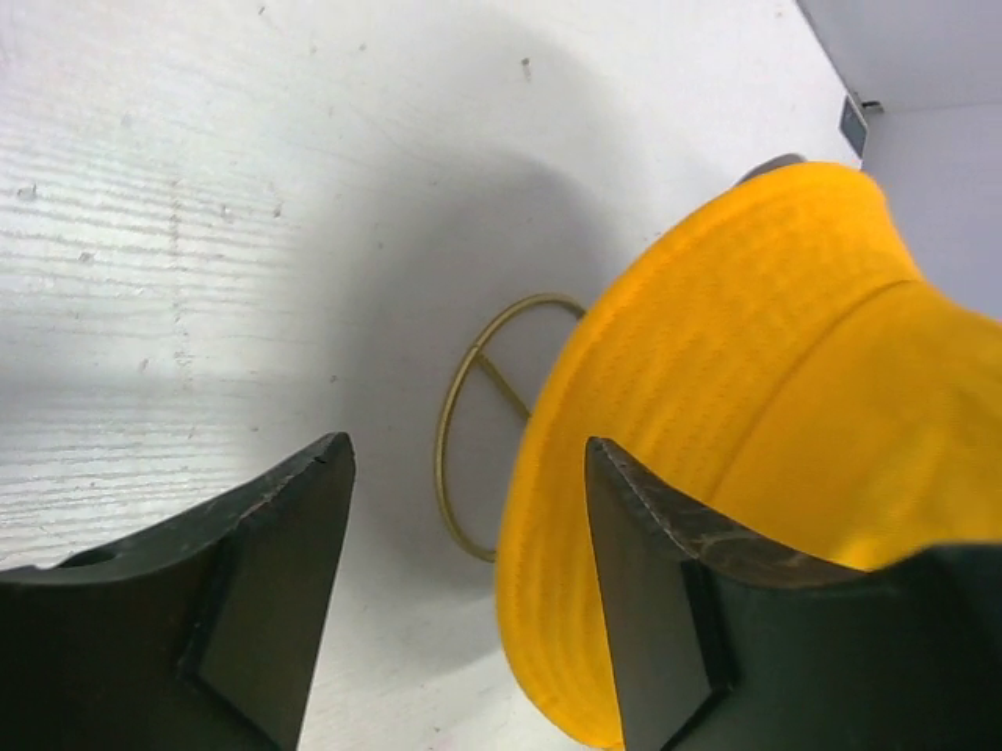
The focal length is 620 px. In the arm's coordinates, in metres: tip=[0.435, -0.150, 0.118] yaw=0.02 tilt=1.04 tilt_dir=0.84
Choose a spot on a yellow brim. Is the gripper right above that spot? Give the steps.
Yellow brim: at (639, 379)
Spot straight below the gripper: (263, 393)
Offset right in the picture ≈ 0.053 m
Offset up in the picture ≈ 0.012 m
Picture right, in the arm's axes = (cos(yaw), sin(yaw)) = (cos(0.02), sin(0.02)) = (1.000, 0.020)
Picture up, in the arm's axes = (-sin(yaw), cos(yaw)) = (-0.020, 1.000)
Move = offset right × picture right + offset up × picture up = 0.053 × (1.000, 0.020) + 0.012 × (-0.020, 1.000) = (0.053, 0.013) m
New position = tip + move = (0.435, -0.150) + (0.053, 0.013) = (0.488, -0.137) m
Length of the move = √(0.053² + 0.013²) = 0.055 m
Lined up (within 0.02 m)? 0.055 ≥ 0.02, so no
